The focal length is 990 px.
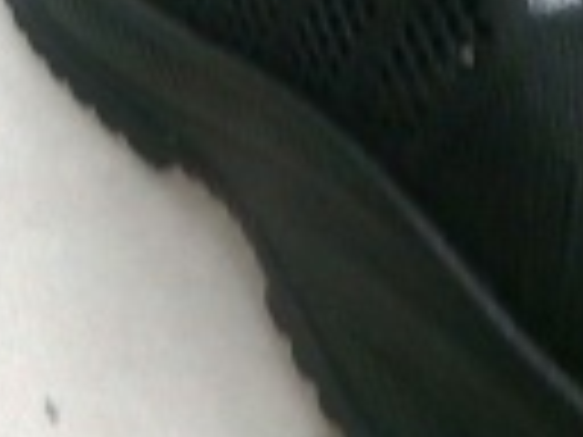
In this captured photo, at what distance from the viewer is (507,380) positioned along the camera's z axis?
0.136 m

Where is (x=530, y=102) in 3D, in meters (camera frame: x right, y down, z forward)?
(0.032, -0.016, 0.133)

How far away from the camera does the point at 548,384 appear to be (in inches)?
5.16

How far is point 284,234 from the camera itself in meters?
0.168

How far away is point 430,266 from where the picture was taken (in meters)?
0.143

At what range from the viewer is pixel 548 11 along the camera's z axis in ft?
0.440

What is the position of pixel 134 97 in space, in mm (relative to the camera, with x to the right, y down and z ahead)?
(-30, -23, 191)

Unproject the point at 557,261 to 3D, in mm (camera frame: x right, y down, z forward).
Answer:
(36, 6, 132)

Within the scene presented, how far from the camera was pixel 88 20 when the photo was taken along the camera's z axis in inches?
7.70

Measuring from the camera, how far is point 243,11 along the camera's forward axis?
0.554 ft

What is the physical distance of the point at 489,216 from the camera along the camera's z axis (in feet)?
0.453

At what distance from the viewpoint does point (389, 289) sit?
0.493 feet
